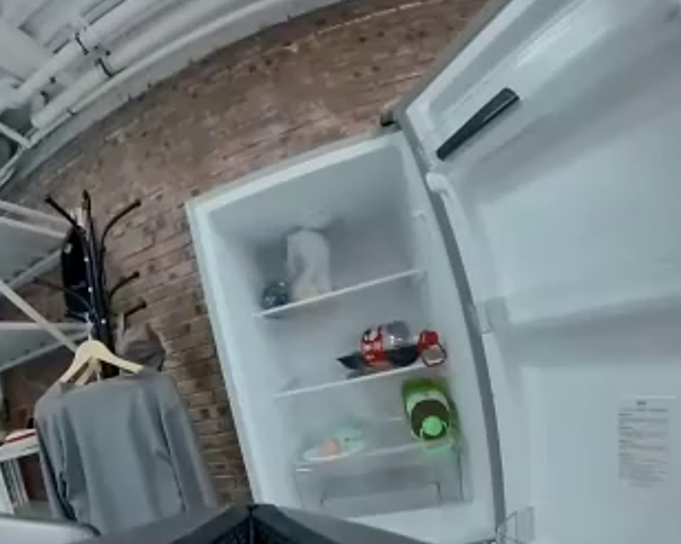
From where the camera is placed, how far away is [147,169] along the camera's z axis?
1.36m

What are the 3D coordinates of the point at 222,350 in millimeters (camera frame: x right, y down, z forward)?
(-231, 151, 617)

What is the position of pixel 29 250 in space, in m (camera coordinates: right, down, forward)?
(-1.432, -0.183, 1.179)

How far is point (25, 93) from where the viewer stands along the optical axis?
1.04 m

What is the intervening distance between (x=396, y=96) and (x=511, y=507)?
1324 mm

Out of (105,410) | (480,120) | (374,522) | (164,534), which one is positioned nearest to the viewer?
(164,534)

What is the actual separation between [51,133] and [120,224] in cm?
80.0

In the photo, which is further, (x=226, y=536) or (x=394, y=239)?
(x=394, y=239)

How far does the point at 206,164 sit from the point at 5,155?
4.369 ft

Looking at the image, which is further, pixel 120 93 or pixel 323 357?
pixel 120 93

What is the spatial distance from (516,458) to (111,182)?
178.8cm

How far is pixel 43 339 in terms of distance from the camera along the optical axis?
3.380 feet

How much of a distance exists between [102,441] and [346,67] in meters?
1.58

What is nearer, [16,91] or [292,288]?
[292,288]

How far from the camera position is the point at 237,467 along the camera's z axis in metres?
1.08

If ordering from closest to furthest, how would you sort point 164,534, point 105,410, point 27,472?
1. point 164,534
2. point 105,410
3. point 27,472

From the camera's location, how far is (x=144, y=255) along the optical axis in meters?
1.29

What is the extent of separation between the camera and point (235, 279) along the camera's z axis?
0.72 m

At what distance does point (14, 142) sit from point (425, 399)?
2303mm

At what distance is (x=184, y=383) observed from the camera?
45.80 inches

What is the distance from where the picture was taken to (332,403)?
986mm

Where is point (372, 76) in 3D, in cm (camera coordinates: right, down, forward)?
(15.0, -77.0, 131.7)

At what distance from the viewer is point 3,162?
4.346ft
